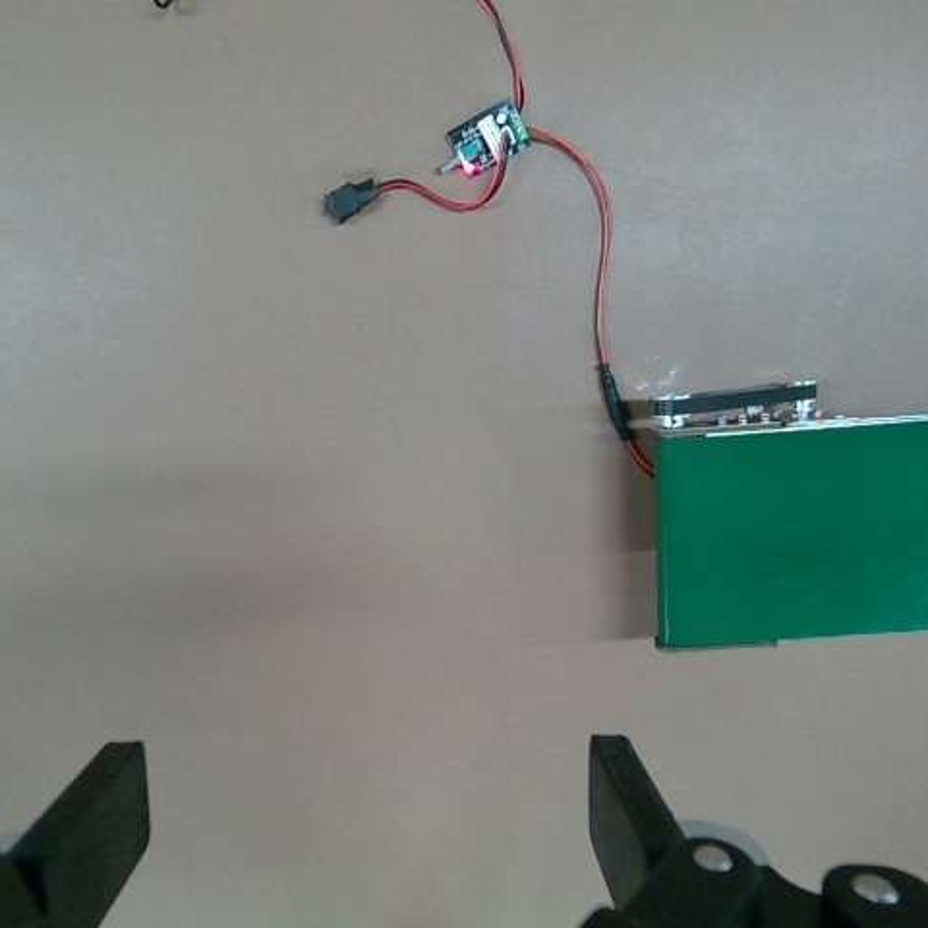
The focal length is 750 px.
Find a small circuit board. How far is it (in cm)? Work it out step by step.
Location: (497, 130)
Edge pixels: (442, 165), (523, 120)
Size in pixels = √((523 - 442)² + (165 - 120)²) = 93 px
True size ≈ 6.3 cm
Distance = focal length · true size / size in pixels = 750 · 6.3 / 93 = 50.8 cm
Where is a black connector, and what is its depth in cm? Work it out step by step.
Location: (347, 202)
Edge pixels: (329, 212), (374, 182)
Size in pixels = √((374 - 329)² + (212 - 182)²) = 54 px
True size ≈ 3.8 cm
Distance = focal length · true size / size in pixels = 750 · 3.8 / 54 = 52.8 cm
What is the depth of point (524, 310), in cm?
54.6
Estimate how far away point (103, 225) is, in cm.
53.9
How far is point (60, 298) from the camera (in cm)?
54.9
